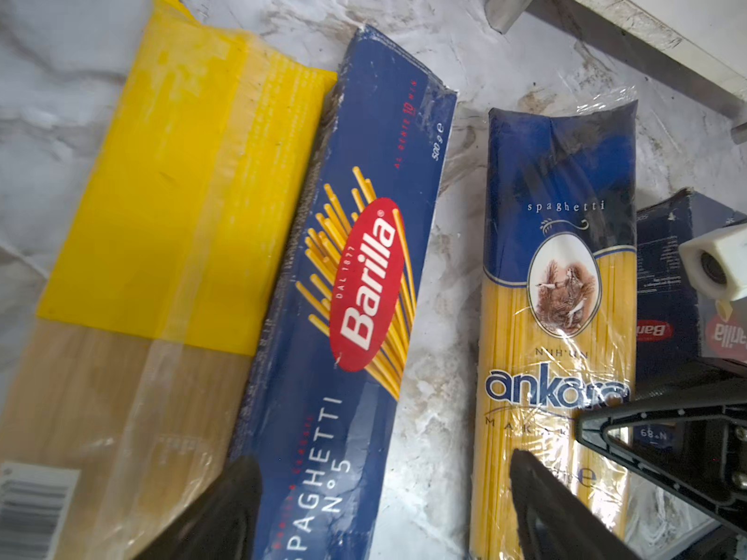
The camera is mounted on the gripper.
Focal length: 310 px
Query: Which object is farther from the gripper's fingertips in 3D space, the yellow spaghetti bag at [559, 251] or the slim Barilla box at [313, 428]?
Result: The yellow spaghetti bag.
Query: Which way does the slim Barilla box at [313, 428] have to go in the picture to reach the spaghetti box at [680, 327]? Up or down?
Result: Up.
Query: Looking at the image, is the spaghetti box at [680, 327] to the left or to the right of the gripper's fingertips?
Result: Right.
